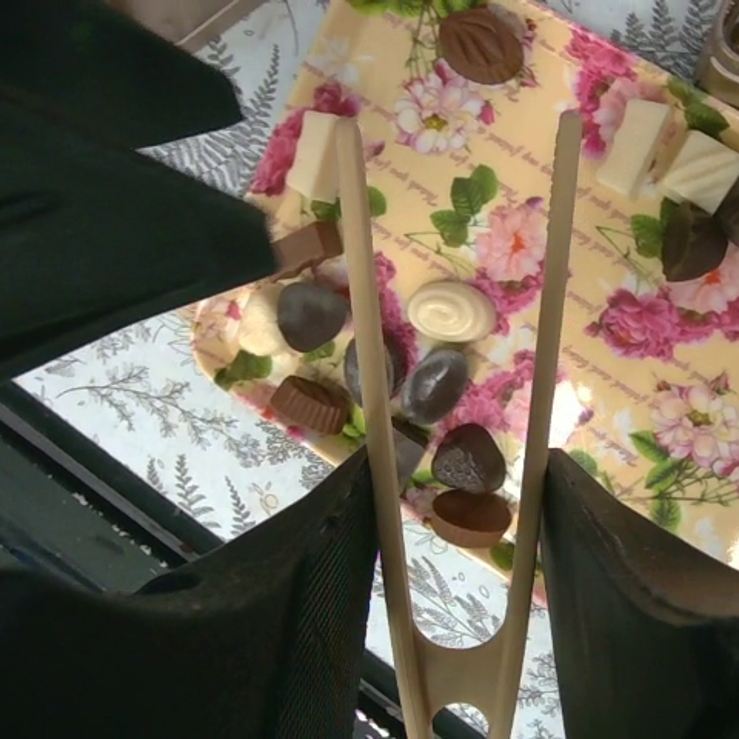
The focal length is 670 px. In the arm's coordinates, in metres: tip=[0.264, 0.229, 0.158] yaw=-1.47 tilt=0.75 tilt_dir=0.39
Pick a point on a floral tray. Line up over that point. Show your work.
Floral tray: pixel (682, 384)
Where the gripper would land: (553, 366)
Gap right in the picture ≈ 0.054 m
Gap up in the picture ≈ -0.006 m
Picture right, in the arm's axes = (cos(yaw), sin(yaw)) = (cos(-1.47), sin(-1.47)) = (0.101, -0.995)
Picture up, in the arm's axes = (-sin(yaw), cos(yaw)) = (0.995, 0.101)
Move = gap right * picture right + gap up * picture up = 0.054 * (0.101, -0.995) + (-0.006) * (0.995, 0.101) = (-0.001, -0.054) m
Target = tip + move = (0.264, 0.229) + (-0.001, -0.054) = (0.263, 0.175) m
Length of the move = sqrt((-0.001)^2 + (-0.054)^2) = 0.054 m
Lined up already (within 0.02 m)? 0.054 >= 0.02, so no
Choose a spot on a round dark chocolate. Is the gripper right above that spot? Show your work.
Round dark chocolate: pixel (311, 307)
Where the gripper would land: (553, 366)
Gap right in the picture ≈ -0.105 m
Gap up in the picture ≈ 0.026 m
Picture right, in the arm's axes = (cos(yaw), sin(yaw)) = (cos(-1.47), sin(-1.47)) = (0.101, -0.995)
Picture up, in the arm's axes = (-sin(yaw), cos(yaw)) = (0.995, 0.101)
Move = gap right * picture right + gap up * picture up = -0.105 * (0.101, -0.995) + 0.026 * (0.995, 0.101) = (0.015, 0.107) m
Target = tip + move = (0.264, 0.229) + (0.015, 0.107) = (0.279, 0.336) m
Length of the move = sqrt(0.015^2 + 0.107^2) = 0.108 m
Lined up (within 0.02 m)? 0.108 >= 0.02, so no
